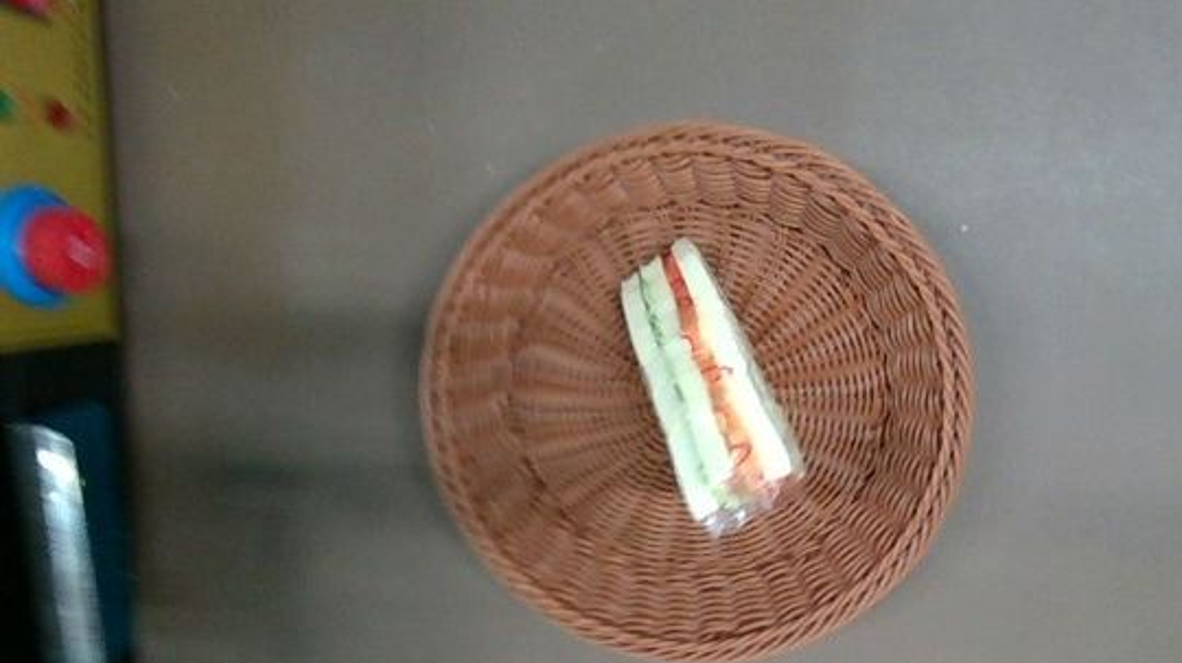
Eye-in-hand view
Now determine: the round reddish-brown wicker basket or the sandwich, which is farther from the camera?
(1) the round reddish-brown wicker basket
(2) the sandwich
(1) the round reddish-brown wicker basket

For the round reddish-brown wicker basket, is its width over 0.2 metres?
(1) Yes
(2) No
(1) Yes

